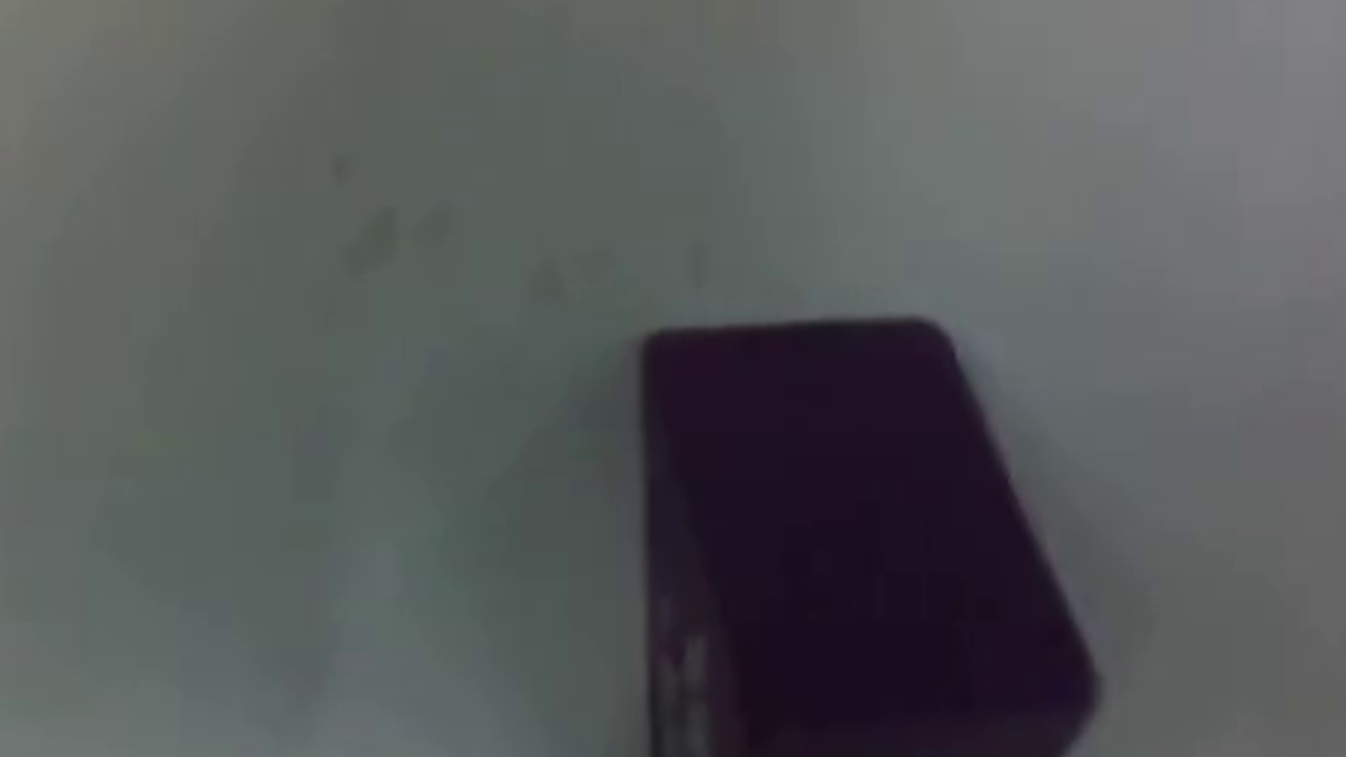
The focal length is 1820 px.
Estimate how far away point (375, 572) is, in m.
0.164
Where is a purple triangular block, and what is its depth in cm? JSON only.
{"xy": [844, 644], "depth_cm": 14.1}
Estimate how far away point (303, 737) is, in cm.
16.5
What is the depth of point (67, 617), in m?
0.160
